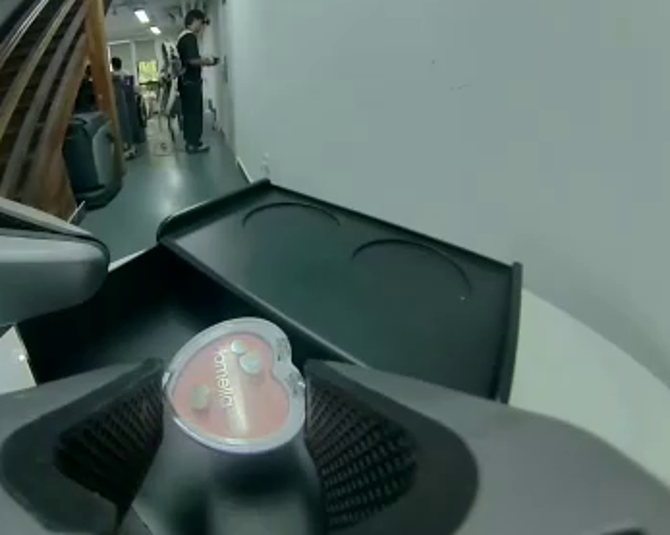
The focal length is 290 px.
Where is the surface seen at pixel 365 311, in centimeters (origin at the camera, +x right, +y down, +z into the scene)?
(1.9, 2.6, 18.3)

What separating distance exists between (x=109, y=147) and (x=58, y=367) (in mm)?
2931

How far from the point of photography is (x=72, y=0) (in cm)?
92.5

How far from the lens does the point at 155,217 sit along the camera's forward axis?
1915mm

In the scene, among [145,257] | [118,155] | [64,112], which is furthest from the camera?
[118,155]

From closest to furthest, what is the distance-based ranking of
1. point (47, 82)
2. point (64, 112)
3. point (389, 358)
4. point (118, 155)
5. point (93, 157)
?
point (389, 358), point (47, 82), point (64, 112), point (93, 157), point (118, 155)

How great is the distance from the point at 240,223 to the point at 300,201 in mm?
70

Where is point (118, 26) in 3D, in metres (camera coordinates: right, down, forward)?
(-2.687, -3.314, 2.391)

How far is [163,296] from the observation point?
22.7 cm

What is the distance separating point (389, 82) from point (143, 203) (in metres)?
2.25

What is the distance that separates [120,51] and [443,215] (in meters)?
4.66

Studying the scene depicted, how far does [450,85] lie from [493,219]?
23.3cm

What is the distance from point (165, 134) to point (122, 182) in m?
1.34

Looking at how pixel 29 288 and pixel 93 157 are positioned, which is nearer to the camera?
pixel 29 288

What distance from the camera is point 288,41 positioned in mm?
1056

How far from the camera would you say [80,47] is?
1.33 m

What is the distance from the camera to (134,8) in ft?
7.77

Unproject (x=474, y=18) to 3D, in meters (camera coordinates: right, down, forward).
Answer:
(0.250, -0.367, 0.373)

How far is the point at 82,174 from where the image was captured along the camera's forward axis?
175.6cm

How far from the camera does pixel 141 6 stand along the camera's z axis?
7.943 feet

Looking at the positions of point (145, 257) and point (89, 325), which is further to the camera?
point (145, 257)

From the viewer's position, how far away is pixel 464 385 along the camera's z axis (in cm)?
14.9

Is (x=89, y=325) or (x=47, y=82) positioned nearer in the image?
(x=89, y=325)
